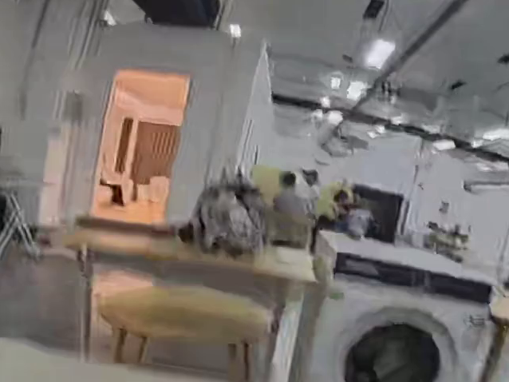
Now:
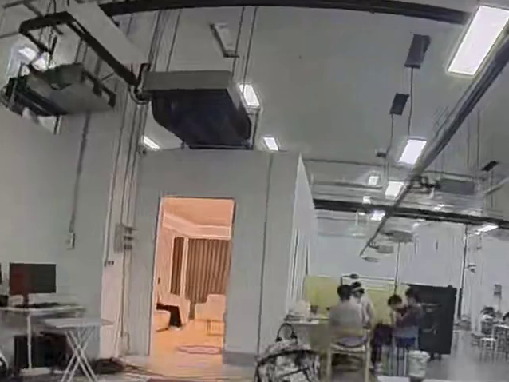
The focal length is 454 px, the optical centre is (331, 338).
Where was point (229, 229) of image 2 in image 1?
[181, 114]
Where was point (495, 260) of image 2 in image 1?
[446, 180]
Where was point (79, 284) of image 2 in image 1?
[23, 153]
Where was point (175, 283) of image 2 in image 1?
[121, 162]
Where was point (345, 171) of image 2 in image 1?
[308, 69]
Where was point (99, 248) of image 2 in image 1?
[47, 115]
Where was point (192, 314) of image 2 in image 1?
[135, 194]
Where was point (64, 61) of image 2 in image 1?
out of view
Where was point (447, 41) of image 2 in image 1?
out of view
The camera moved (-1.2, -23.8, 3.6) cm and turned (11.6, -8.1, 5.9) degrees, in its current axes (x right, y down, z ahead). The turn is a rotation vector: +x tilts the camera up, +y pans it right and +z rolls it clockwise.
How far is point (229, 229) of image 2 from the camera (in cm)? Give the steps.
Match in image 1: (181, 114)
Lens distortion: too large to triangulate
Depth by eye ≈ 638.0 cm
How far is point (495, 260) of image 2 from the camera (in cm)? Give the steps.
Match in image 1: (446, 180)
Lens distortion: too large to triangulate
Depth by eye ≈ 780.3 cm
